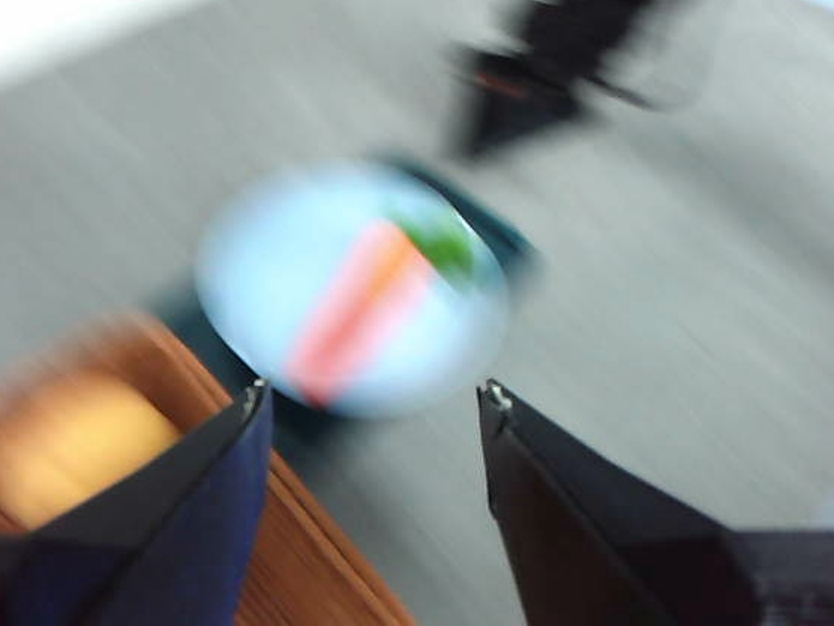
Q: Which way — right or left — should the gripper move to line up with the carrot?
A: left
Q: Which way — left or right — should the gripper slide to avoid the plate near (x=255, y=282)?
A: right
